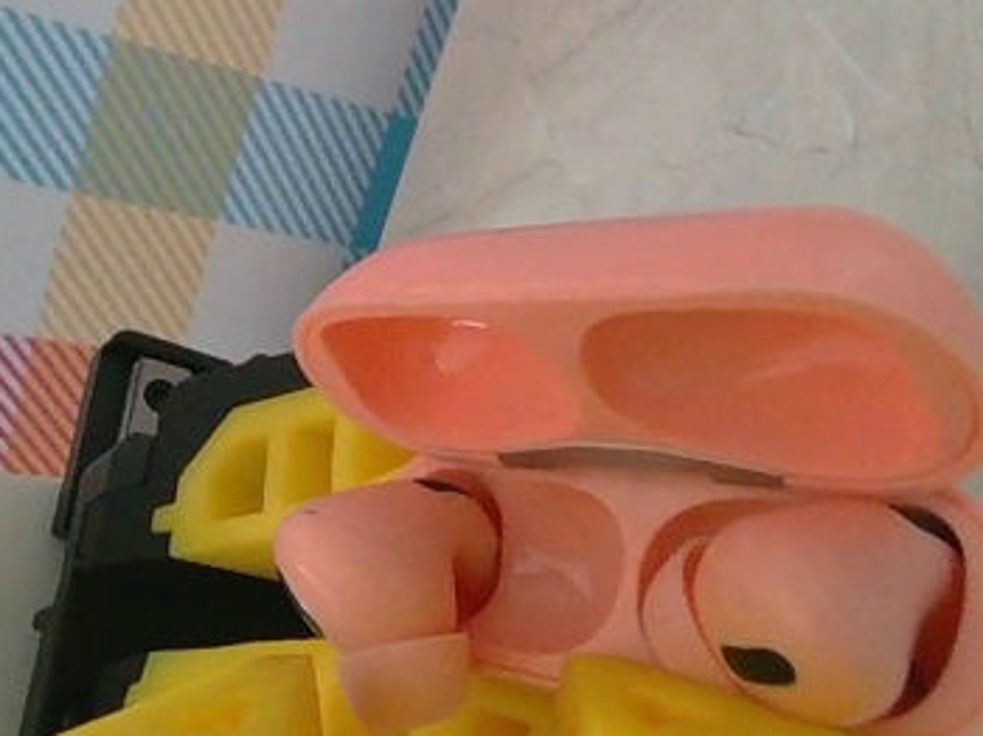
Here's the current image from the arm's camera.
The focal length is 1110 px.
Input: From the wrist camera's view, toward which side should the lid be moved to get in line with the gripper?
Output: Left.
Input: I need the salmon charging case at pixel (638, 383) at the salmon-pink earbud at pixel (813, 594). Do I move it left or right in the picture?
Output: Right.
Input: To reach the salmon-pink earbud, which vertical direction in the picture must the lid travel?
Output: Down.
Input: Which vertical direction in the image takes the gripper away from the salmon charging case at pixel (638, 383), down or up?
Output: Down.
